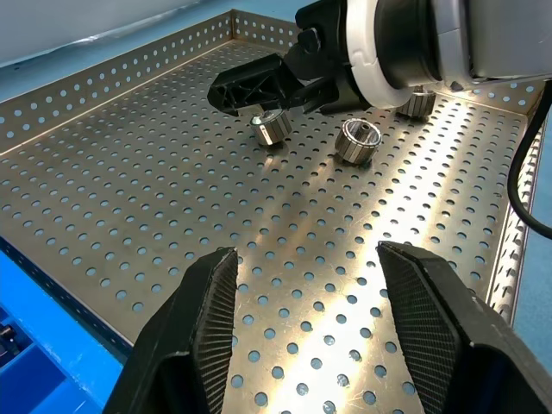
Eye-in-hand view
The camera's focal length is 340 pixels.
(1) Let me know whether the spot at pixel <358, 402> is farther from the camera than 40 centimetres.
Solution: nope
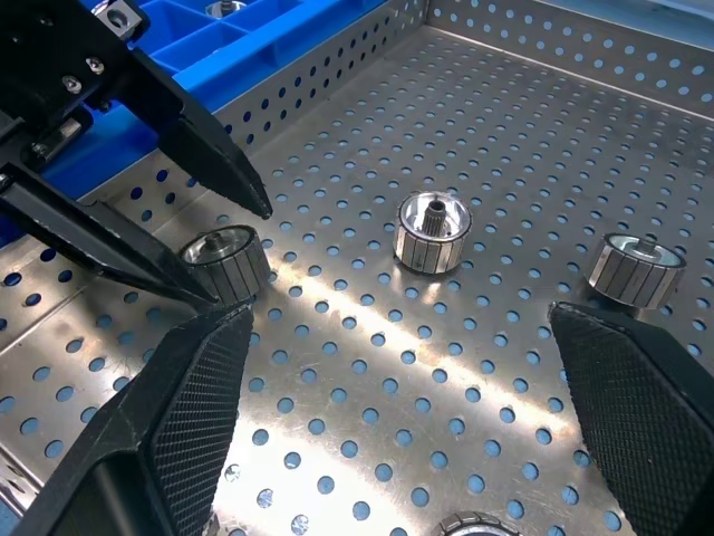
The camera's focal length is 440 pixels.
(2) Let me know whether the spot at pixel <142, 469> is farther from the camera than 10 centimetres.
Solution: nope
